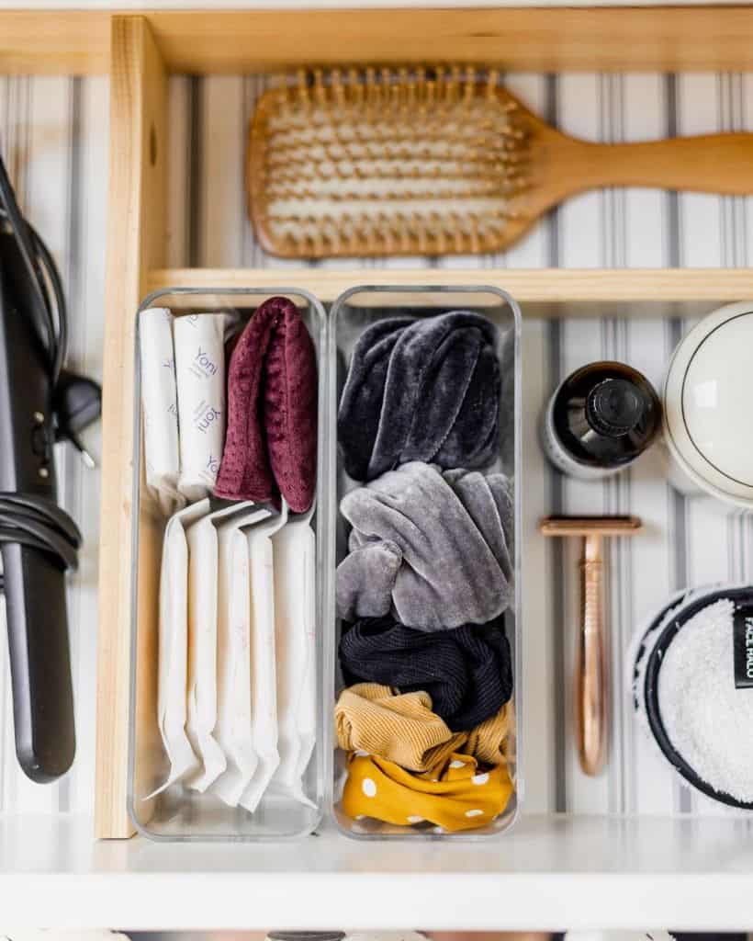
1. How long is it, the clear plastic organizer bin at (340, 481) (cm)? Return JSON.
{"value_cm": 23.0}
2. is the maroon velvet scrunchie at (271, 410) thinner than 2 cm across
Return JSON.
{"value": false}
3. What's the grasp width for the clear plastic organizer bin at (340, 481) (cm)? Return JSON.
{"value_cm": 7.8}
4. Length of the black scrunchie at (433, 665) (cm)? Return JSON.
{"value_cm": 7.1}
5. how long is the thing, the copper safety razor
I need it in cm. Return JSON.
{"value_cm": 11.6}
